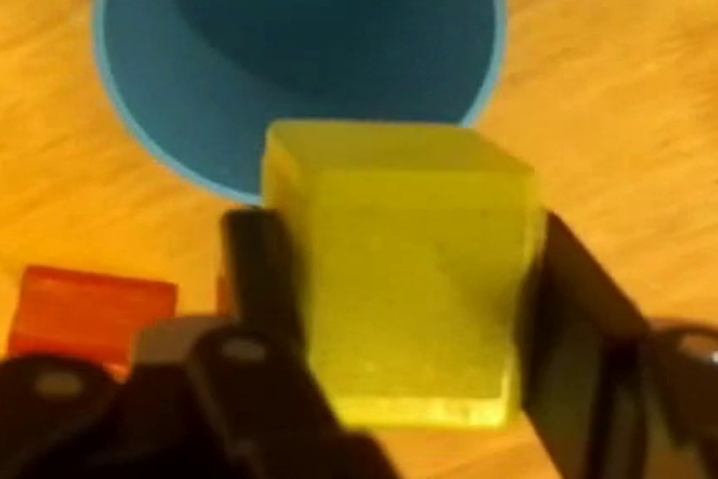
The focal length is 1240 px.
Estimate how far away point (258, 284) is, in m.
0.145
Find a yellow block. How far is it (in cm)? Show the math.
Position in the image: (405, 201)
Opposite edges: (297, 274), (525, 274)
Size in the image = 525 − 297 = 228 px
True size ≈ 2.8 cm
Depth = focal length × true size ÷ size in the image = 1240 × 2.8 ÷ 228 = 15.2 cm
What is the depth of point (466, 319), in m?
0.151
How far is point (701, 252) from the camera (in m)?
0.371
